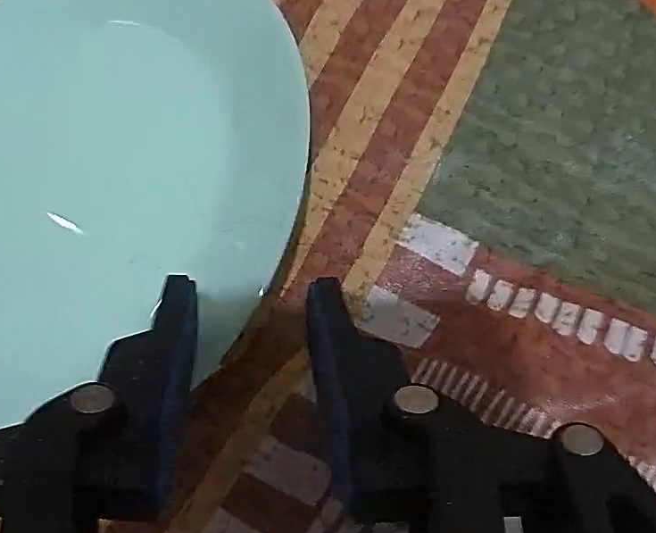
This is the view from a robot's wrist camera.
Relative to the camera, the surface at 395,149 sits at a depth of 0.152 metres.
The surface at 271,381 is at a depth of 0.136 metres.
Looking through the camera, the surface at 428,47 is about 0.158 metres away.
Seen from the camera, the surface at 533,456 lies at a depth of 0.077 metres.
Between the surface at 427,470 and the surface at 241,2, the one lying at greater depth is the surface at 241,2.
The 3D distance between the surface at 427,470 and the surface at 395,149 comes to 0.100 metres.
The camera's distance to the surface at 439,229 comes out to 0.146 metres.
